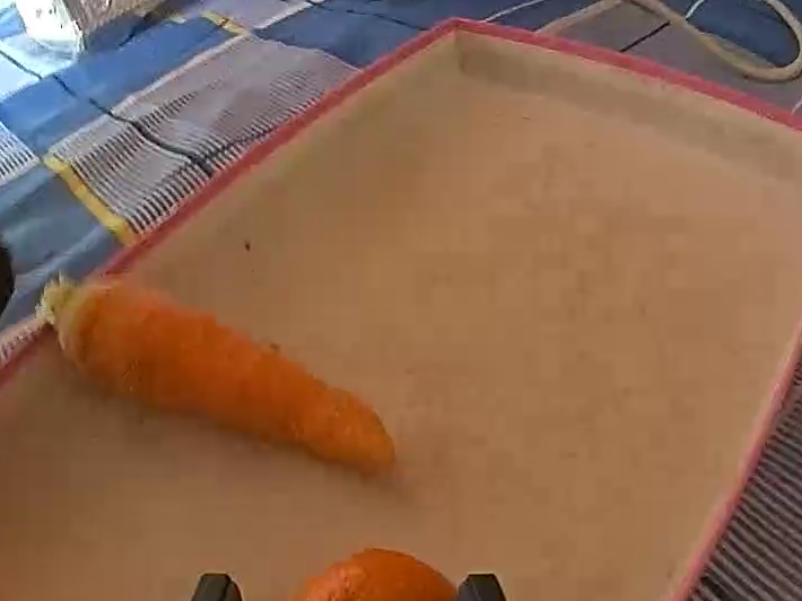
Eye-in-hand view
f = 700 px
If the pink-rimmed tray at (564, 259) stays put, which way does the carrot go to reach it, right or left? right
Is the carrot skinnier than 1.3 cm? No.
